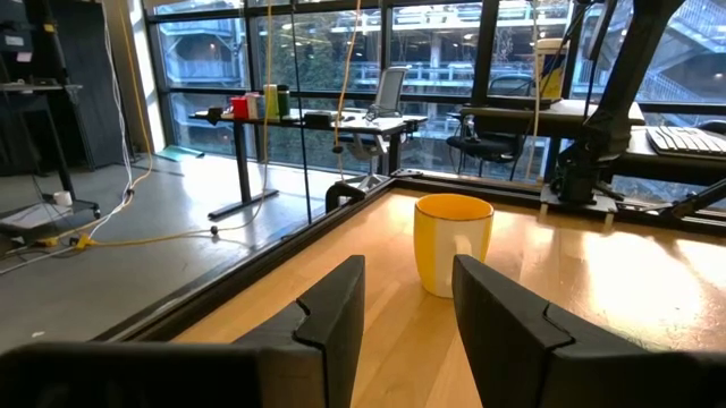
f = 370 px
(1) Kindly provide the distance between point (x=268, y=214) and the orange mug at pixel (x=450, y=240). [m]
Solution: about 2.72 m
(2) What's the depth of the orange mug at pixel (x=450, y=240) in this frame in m?
Solution: about 0.38 m
(3) Which one is farther, camera-wise: point (x=178, y=160) or point (x=242, y=161)?
Solution: point (x=178, y=160)
